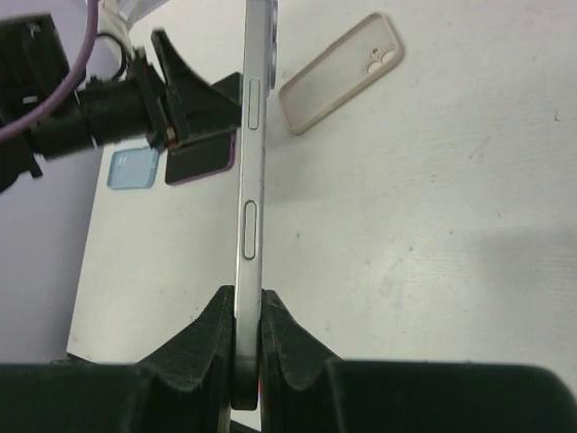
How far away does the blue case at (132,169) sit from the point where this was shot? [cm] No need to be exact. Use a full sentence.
In camera coordinates, the blue case at (132,169) has a depth of 73 cm.
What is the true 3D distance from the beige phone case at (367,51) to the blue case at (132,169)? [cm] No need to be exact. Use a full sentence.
The estimated distance from the blue case at (132,169) to the beige phone case at (367,51) is 46 cm.
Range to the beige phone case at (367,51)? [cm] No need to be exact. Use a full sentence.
The distance between the lens and the beige phone case at (367,51) is 44 cm.
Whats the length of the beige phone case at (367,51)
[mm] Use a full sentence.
At full length, the beige phone case at (367,51) measures close to 149 mm.
